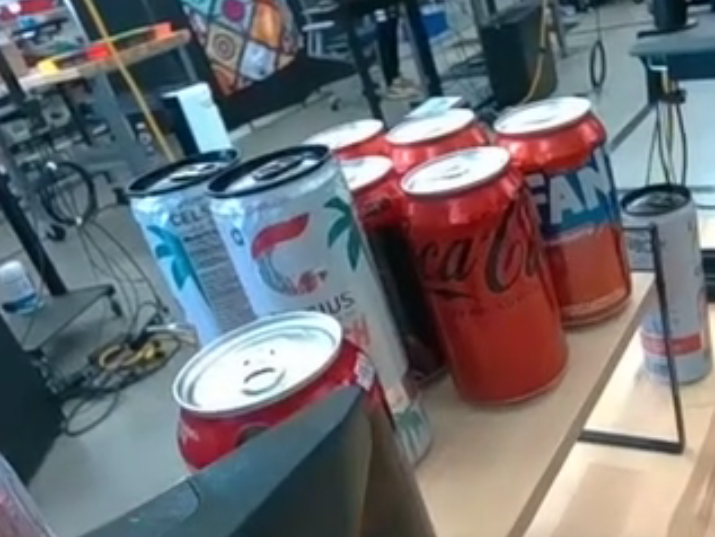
I'd like the distance from the camera to the spot at 265,350. (Unit: cm)
=> approximately 24.5 cm
The spot at 352,520 to the spot at 287,348, how far? (Unit: cm)
=> approximately 14.7 cm
Compute the depth of the spot at 637,50 in camera coordinates. (Unit: cm)
=> approximately 101.5 cm
is the spot at 567,50 behind the spot at 648,488 depth-wise
=> yes
Range to the spot at 10,21? (Unit: cm)
=> approximately 481.8 cm
